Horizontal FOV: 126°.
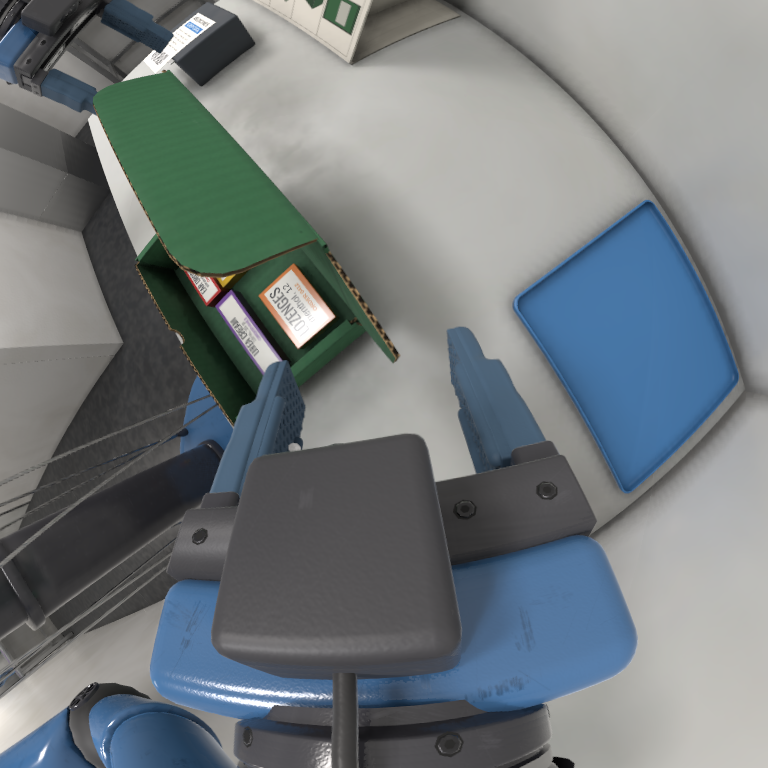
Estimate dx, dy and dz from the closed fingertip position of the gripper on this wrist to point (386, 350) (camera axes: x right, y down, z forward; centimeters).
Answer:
(0.7, -1.3, 4.1)

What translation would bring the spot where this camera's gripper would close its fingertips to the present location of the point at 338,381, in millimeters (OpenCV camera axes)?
(-43, 4, 212)

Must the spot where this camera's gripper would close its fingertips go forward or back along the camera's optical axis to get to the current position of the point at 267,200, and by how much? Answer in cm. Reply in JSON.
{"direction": "back", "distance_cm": 1.8}

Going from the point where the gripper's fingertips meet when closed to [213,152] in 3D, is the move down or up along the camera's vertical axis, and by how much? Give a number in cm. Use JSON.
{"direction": "up", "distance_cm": 11.1}

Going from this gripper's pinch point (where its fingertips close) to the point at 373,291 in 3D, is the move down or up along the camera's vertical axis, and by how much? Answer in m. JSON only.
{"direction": "up", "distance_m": 0.090}

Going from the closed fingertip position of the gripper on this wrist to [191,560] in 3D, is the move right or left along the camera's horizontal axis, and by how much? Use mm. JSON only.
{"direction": "left", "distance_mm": 38}

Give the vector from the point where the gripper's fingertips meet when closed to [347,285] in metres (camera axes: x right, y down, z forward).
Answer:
(-0.011, -0.040, 0.001)

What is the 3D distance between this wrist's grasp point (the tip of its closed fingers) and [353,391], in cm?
21.4

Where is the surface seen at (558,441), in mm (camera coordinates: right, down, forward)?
(192, 63, 348)

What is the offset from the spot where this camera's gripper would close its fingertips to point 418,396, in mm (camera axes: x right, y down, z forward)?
(41, 19, 204)

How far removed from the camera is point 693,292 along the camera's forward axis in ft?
0.992

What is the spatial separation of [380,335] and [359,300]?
0.020 m

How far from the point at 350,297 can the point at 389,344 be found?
3.9cm

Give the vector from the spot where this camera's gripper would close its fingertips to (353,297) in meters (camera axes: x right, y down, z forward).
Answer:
(-0.009, -0.036, 0.010)

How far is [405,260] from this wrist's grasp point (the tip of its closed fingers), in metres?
0.228

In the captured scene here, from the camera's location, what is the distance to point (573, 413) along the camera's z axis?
343 mm

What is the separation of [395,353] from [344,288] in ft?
0.156

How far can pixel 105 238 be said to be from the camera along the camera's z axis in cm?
134.8

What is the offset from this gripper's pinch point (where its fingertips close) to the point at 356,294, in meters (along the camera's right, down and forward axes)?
(-0.007, -0.036, 0.003)

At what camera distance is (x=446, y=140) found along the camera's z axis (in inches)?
12.85
